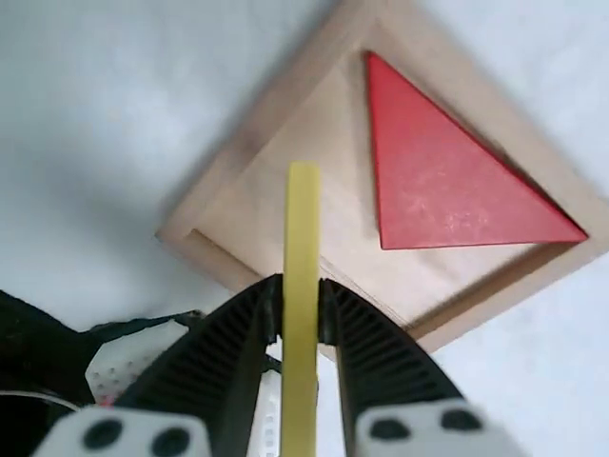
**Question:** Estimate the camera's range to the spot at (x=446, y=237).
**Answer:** ~0.151 metres.

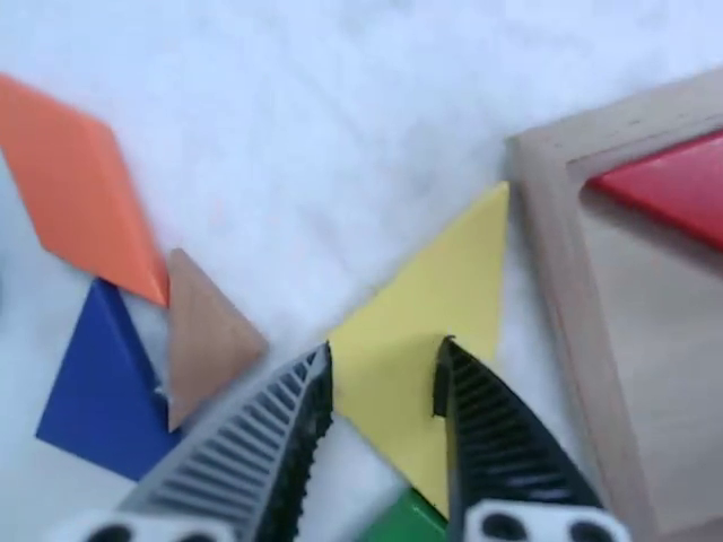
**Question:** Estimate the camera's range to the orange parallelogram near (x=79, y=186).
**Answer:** ~0.121 metres.

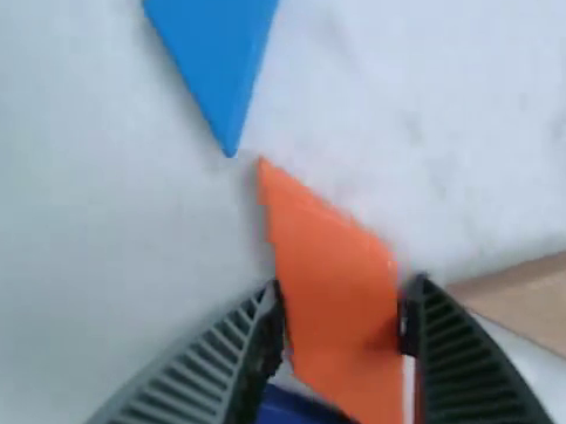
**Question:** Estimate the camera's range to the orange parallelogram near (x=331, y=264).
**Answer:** ~0.107 metres.

